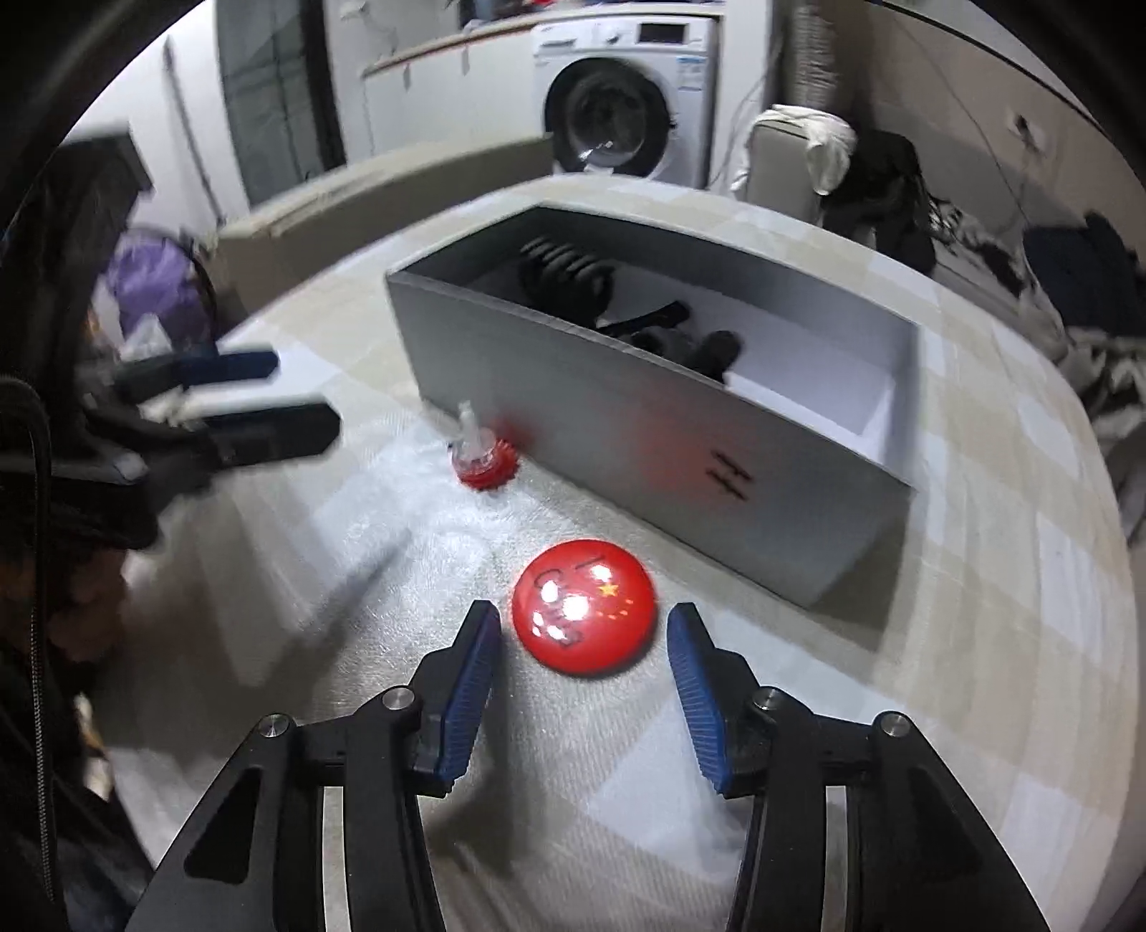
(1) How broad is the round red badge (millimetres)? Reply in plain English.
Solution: From the image, the width of the round red badge is estimated at 42 mm.
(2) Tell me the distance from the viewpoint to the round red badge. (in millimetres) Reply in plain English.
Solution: From the viewpoint of this photo, the round red badge is 123 mm away.
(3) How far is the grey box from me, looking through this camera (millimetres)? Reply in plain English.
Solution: The camera is separated from the grey box by 97 mm.
